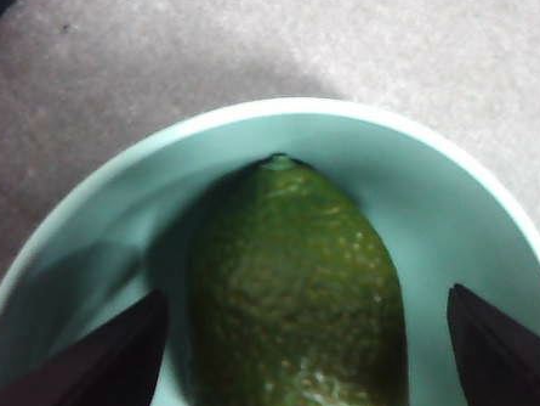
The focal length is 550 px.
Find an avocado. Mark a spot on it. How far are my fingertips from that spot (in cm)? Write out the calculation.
Where the fingertips would meet: at (314, 303), depth ~ 12.3 cm
Avocado: at (296, 306), depth ~ 10.7 cm
Forward = object depth - fingertip depth = 10.7 - 12.3 = -1.6 cm
Right of the fingertips ~ -0.4 cm
Down from the fingertips ~ -0.3 cm
Straight-line distance = sqrt(forward**2 + right**2 + down**2) = sqrt((-1.6)**2 + (-0.4)**2 + (-0.3)**2) = 1.7 cm
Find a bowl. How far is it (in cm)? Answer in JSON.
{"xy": [111, 243], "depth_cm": 12.4}
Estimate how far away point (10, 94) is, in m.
0.152
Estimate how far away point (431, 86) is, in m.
0.182
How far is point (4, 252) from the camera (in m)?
0.148
